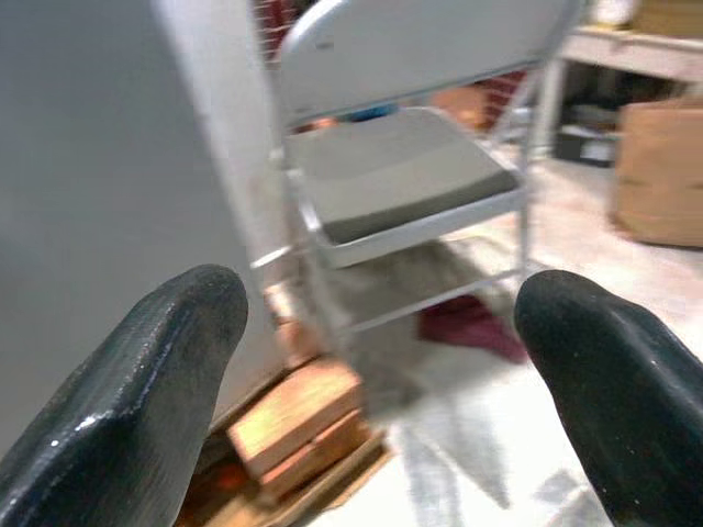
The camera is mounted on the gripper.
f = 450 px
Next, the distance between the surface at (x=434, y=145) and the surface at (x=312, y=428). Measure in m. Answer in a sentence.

The distance of the surface at (x=434, y=145) from the surface at (x=312, y=428) is about 0.595 m.

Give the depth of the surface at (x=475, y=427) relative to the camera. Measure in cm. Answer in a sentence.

The camera is separated from the surface at (x=475, y=427) by 89.8 cm.

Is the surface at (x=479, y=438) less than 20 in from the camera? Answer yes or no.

No.

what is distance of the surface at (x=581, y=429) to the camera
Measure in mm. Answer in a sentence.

The depth of the surface at (x=581, y=429) is 79 mm.

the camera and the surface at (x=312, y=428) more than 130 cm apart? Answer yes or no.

No.

